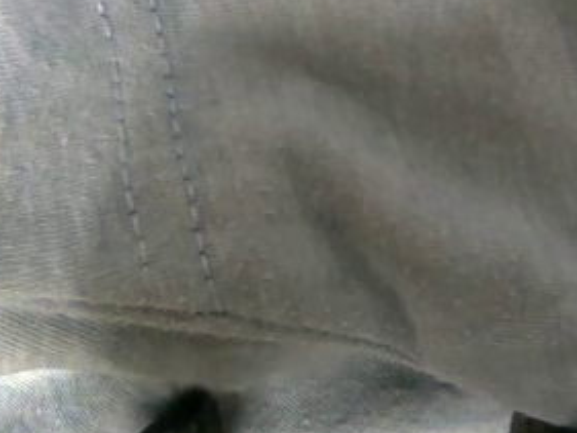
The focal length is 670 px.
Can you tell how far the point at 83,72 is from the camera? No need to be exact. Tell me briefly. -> 8 cm or so.
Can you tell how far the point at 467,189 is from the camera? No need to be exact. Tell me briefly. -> 8 cm or so.
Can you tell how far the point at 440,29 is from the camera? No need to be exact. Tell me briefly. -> 8 cm or so.
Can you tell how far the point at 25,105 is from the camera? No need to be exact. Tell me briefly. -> 9 cm or so.
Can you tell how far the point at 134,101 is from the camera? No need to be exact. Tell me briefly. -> 8 cm or so.
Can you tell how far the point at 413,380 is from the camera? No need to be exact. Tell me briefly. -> 9 cm or so.
